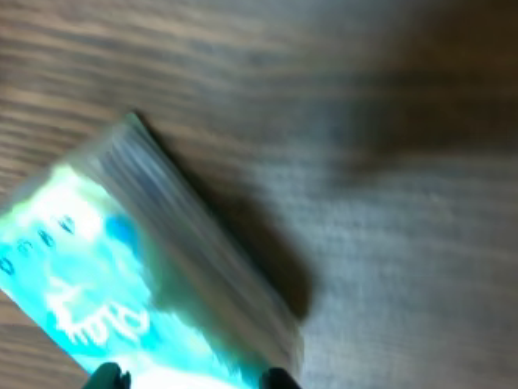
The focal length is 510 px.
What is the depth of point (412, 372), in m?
0.13
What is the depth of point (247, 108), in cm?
10.3
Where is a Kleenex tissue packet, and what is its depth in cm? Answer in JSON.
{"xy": [106, 249], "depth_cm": 10.5}
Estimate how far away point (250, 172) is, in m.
0.11
